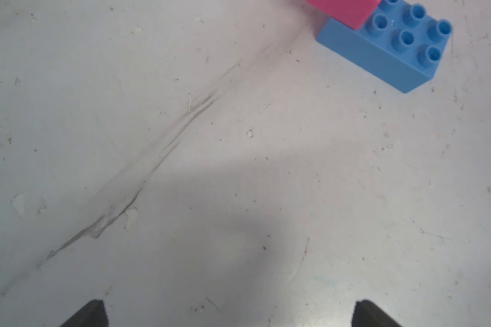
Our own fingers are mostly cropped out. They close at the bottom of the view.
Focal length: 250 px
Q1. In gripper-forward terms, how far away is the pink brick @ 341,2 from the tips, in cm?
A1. 8.2

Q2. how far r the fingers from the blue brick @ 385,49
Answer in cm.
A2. 14.3

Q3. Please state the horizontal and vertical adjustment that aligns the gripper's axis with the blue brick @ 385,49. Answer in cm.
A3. right: 8.1, up: 8.2

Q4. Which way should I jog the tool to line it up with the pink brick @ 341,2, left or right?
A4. right

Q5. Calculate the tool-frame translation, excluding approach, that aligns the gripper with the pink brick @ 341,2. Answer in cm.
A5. right: 5.3, up: 10.2

